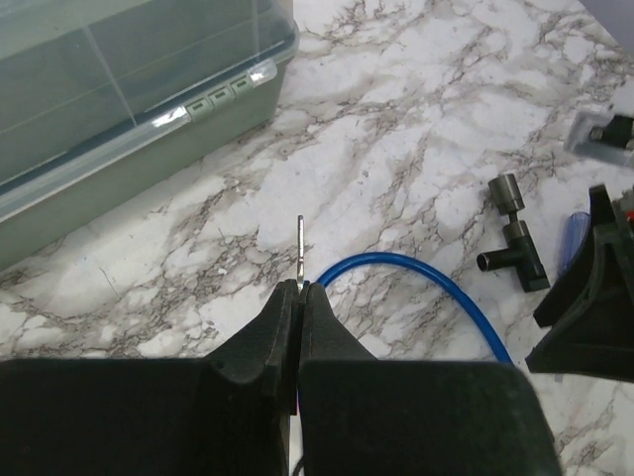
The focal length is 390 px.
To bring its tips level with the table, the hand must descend 22.7 cm.
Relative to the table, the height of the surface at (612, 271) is 17.8 cm.
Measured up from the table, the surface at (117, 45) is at 17.5 cm.
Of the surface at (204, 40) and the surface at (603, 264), the surface at (603, 264) is higher.
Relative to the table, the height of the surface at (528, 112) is 0.0 cm.
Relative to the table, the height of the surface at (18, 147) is 13.9 cm.
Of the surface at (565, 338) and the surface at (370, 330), the surface at (565, 338) is higher.
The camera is 37.4 cm above the table.
